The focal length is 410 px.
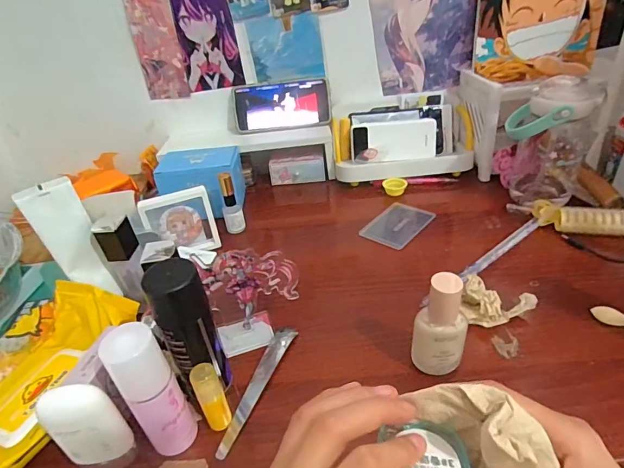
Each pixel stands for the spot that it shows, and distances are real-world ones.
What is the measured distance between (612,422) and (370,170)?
45.8cm

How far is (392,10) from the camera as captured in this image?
0.66 metres

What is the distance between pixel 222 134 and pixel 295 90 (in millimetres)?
153

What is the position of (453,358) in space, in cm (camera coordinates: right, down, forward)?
(12.8, 11.3, 37.0)

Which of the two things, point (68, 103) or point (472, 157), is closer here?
point (472, 157)

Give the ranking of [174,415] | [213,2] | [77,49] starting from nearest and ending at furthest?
[174,415]
[213,2]
[77,49]

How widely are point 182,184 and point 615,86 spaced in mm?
632

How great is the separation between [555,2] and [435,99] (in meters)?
0.22

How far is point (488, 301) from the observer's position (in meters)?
0.42

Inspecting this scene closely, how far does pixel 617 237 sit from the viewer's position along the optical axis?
512mm

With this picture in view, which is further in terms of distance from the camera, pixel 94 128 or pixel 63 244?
pixel 94 128

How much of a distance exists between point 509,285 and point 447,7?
46.6 cm

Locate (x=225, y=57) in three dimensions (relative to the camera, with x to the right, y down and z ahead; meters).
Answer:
(-0.145, -0.295, 0.684)

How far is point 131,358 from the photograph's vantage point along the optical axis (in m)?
0.29

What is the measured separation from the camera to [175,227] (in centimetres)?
56.2

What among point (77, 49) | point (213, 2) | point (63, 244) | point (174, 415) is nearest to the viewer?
point (174, 415)

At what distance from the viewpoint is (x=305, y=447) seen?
0.633ft

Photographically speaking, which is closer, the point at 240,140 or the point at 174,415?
the point at 174,415

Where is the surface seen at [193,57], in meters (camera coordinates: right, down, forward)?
(-0.198, -0.294, 0.683)

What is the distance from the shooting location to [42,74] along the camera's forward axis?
72.5 centimetres

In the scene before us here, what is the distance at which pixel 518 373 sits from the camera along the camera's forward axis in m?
0.38

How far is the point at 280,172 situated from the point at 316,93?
15.2 cm

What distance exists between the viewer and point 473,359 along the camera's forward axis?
393 millimetres
